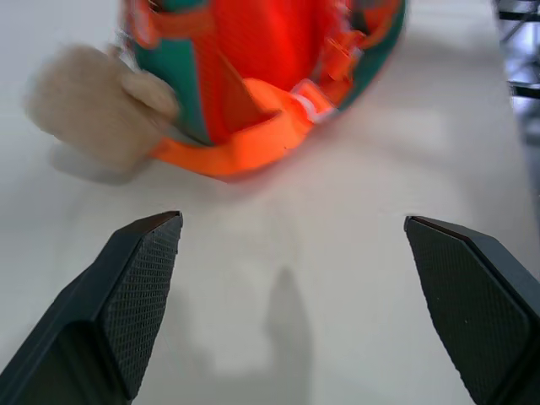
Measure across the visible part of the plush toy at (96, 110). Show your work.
Actual span ≈ 6.0 cm
Opposite edges: (70, 146), (128, 68)
Apparent span = √((128 - 70)² + (146 - 68)²) = 97 px
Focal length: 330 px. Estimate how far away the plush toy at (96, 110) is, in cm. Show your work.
Distance = focal length · actual span / apparent span = 330 · 6.0 / 97 = 20.4 cm
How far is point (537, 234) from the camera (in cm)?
21.1
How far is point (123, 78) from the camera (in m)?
0.192
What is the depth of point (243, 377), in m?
0.167
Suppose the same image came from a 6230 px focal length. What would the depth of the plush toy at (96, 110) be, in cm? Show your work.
Distance = focal length · actual span / apparent span = 6230 · 6.0 / 97 = 385.4 cm
